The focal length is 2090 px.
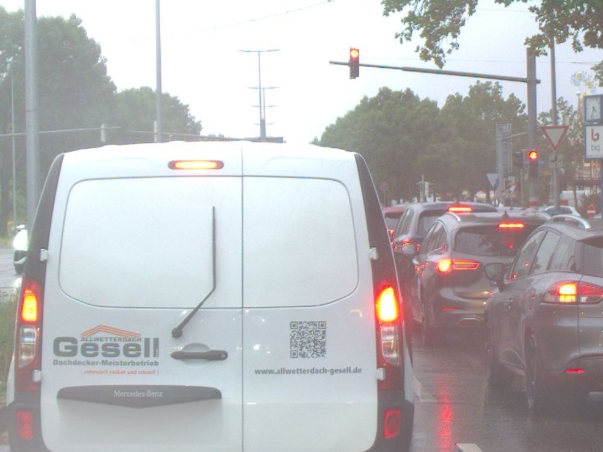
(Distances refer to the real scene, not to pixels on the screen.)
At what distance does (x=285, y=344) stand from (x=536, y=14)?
39.1m

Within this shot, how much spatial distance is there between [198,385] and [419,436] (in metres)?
0.95

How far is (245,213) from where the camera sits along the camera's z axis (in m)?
8.73

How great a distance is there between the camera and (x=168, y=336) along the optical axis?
28.5 feet

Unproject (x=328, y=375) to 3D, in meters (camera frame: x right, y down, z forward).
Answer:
(0.11, 0.62, 8.68)

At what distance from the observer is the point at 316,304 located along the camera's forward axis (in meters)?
8.72

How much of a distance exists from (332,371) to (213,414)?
53 centimetres

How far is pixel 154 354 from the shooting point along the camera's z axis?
8702 millimetres

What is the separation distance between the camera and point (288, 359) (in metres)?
8.68

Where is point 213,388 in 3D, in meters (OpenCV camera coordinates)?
(-0.36, 0.67, 8.66)

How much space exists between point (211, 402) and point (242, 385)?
17cm

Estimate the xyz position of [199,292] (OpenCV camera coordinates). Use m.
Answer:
(-0.42, 0.28, 8.72)

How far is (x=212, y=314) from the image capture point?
8687 mm

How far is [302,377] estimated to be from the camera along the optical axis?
28.6ft

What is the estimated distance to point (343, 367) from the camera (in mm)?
8699

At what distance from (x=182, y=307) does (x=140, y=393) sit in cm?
40

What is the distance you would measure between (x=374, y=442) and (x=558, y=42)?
49.0 metres

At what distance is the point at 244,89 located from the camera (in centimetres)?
872
